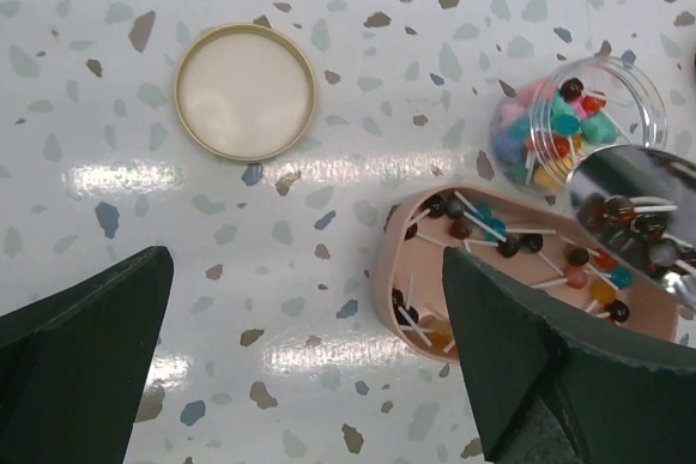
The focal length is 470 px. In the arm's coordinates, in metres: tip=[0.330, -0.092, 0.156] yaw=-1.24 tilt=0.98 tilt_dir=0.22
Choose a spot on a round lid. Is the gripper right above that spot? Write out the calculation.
Round lid: at (244, 85)
Spot straight below the gripper: (277, 248)
Error right in the picture ≈ -0.022 m
Error up in the picture ≈ 0.101 m
Picture right, in the arm's axes = (cos(yaw), sin(yaw)) = (cos(-1.24), sin(-1.24)) = (0.325, -0.946)
Picture up, in the arm's axes = (-sin(yaw), cos(yaw)) = (0.946, 0.325)
Move = error right × picture right + error up × picture up = -0.022 × (0.325, -0.946) + 0.101 × (0.946, 0.325) = (0.088, 0.054) m
Target = tip + move = (0.330, -0.092) + (0.088, 0.054) = (0.418, -0.038) m
Distance to move = √(0.088² + 0.054²) = 0.103 m
Lined up (within 0.02 m)? 0.103 ≥ 0.02, so no
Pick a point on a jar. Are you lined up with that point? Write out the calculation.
Jar: at (599, 101)
Spot straight below the gripper: (277, 248)
Error right in the picture ≈ 0.209 m
Error up in the picture ≈ 0.096 m
Picture right, in the arm's axes = (cos(yaw), sin(yaw)) = (cos(-1.24), sin(-1.24)) = (0.325, -0.946)
Picture up, in the arm's axes = (-sin(yaw), cos(yaw)) = (0.946, 0.325)
Move = error right × picture right + error up × picture up = 0.209 × (0.325, -0.946) + 0.096 × (0.946, 0.325) = (0.159, -0.167) m
Target = tip + move = (0.330, -0.092) + (0.159, -0.167) = (0.489, -0.259) m
Distance to move = √(0.159² + (-0.167)²) = 0.231 m
Lined up (within 0.02 m)? 0.231 ≥ 0.02, so no
